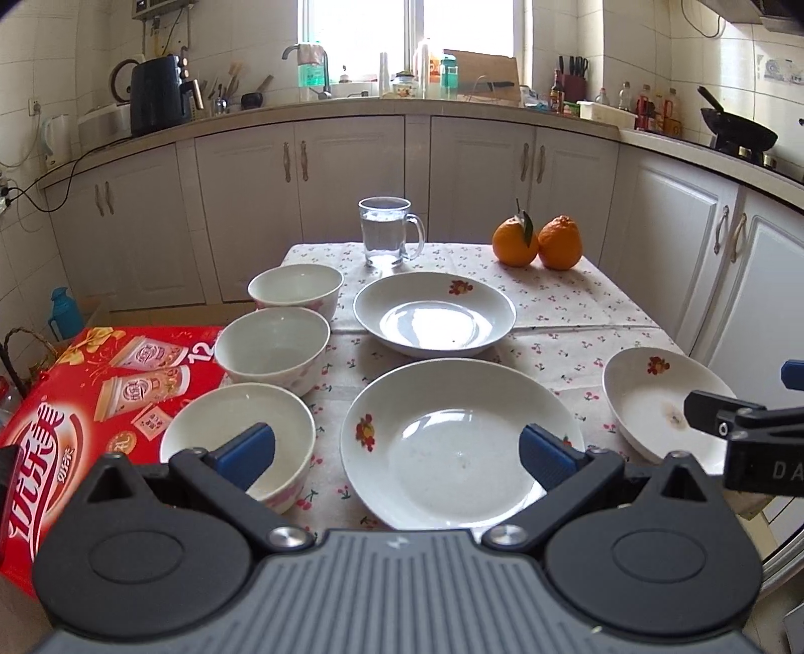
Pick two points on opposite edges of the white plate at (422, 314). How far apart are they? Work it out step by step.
Real span ≈ 18.1 cm
Edge pixels: (355, 314), (515, 314)
Span in pixels = 515 − 355 = 160 px
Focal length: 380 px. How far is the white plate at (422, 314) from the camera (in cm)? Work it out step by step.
Depth = focal length × real span ÷ span in pixels = 380 × 18.1 ÷ 160 = 43.0 cm
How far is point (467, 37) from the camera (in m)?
1.355
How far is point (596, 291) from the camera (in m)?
0.545
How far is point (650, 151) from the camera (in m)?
0.960
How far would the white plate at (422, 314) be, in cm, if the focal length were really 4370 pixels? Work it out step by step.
Depth = focal length × real span ÷ span in pixels = 4370 × 18.1 ÷ 160 = 494.4 cm
